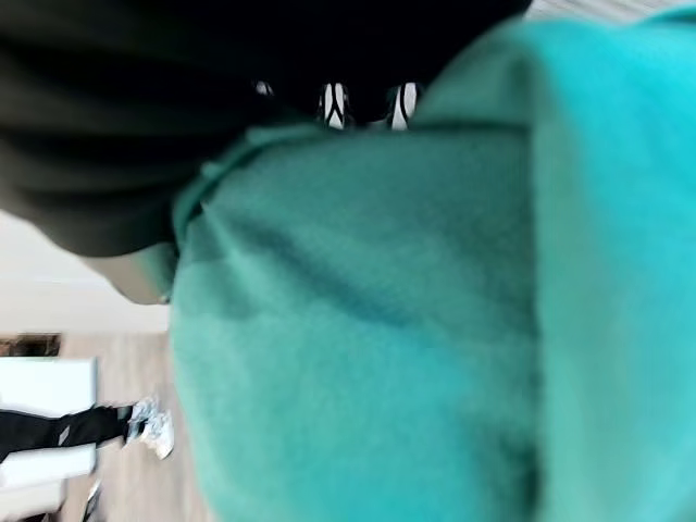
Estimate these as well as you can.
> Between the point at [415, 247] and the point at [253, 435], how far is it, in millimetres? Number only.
50
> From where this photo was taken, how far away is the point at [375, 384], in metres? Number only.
0.063
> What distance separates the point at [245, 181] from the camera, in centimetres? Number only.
7.4
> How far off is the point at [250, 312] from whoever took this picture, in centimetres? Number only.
7.0
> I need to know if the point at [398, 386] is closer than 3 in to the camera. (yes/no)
Yes.
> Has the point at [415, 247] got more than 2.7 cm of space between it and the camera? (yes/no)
Yes.
